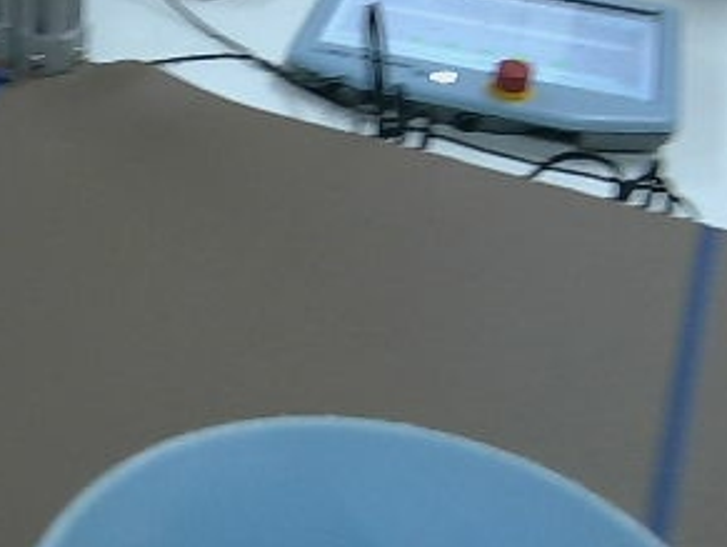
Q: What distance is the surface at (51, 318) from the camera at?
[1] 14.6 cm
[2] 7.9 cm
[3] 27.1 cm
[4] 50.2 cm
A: [4] 50.2 cm
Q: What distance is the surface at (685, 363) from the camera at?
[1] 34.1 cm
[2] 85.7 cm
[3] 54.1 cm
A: [3] 54.1 cm
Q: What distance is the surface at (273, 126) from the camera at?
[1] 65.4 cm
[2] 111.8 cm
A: [1] 65.4 cm
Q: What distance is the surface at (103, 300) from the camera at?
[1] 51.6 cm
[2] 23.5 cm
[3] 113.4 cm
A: [1] 51.6 cm
